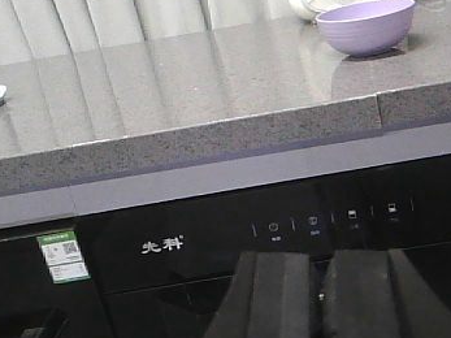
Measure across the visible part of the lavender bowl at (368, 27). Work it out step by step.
Physical size ≈ 11.5 cm
Edges: (324, 35), (411, 21)
Size in pixels = √((411 − 324)² + (35 − 21)²) = 88 px
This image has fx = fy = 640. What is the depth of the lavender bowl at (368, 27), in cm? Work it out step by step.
Depth = focal length × physical size / size in pixels = 640 × 11.5 / 88 = 83.6 cm
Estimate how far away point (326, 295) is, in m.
0.10
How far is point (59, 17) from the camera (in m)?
1.34
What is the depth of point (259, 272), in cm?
10.5
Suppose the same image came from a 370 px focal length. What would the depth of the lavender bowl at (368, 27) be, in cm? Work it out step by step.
Depth = focal length × physical size / size in pixels = 370 × 11.5 / 88 = 48.4 cm
